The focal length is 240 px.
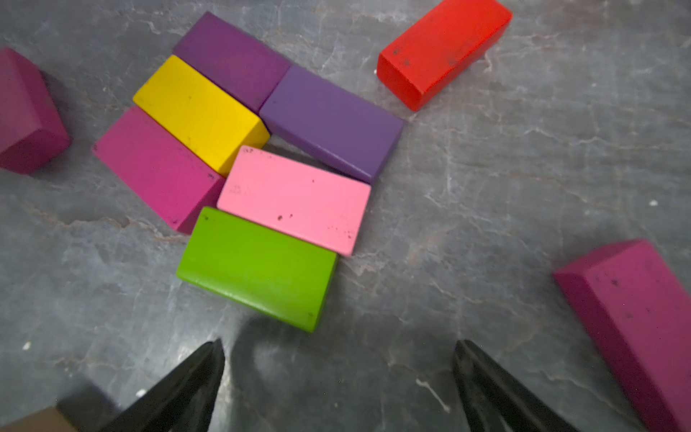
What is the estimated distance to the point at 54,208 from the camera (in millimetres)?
123

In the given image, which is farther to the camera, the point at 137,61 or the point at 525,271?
the point at 137,61

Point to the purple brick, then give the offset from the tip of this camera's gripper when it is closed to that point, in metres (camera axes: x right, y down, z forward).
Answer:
(231, 56), offset (-0.053, -0.124, 0.025)

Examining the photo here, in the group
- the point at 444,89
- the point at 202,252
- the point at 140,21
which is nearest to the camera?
the point at 202,252

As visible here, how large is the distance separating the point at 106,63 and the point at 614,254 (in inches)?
10.37

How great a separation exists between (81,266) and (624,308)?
226 millimetres

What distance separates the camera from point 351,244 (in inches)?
3.75

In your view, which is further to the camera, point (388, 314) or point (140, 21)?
point (140, 21)

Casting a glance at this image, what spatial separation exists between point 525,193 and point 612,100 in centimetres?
6.4

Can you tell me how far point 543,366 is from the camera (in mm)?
95

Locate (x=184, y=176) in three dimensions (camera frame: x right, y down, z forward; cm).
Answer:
(-6.8, -1.6, 10.6)

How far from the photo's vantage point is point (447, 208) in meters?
0.111

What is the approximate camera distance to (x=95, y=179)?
0.412ft

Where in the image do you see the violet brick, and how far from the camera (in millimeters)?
(329, 119), 108 millimeters

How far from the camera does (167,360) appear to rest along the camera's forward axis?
0.104 metres

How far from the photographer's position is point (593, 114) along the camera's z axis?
4.58 inches

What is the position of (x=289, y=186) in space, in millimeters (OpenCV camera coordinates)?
(-20, -11, 102)

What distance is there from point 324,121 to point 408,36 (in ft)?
0.187

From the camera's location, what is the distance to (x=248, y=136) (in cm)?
11.1

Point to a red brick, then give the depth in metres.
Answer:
[441, 49], 0.112 metres
